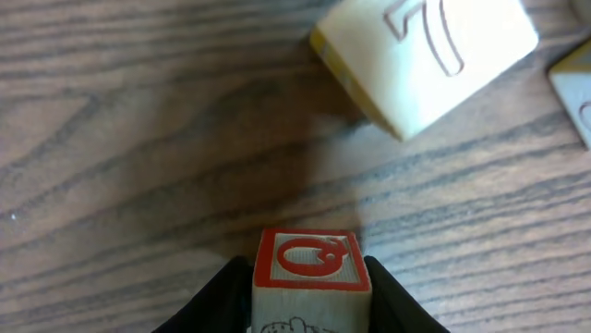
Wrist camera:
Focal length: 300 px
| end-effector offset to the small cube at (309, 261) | right: 5mm, then up: 14mm, then back: 9mm |
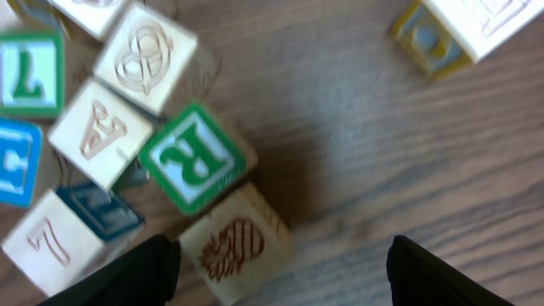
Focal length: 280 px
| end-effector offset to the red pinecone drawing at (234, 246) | left: 12mm, then up: 2mm, then forward: 0mm |
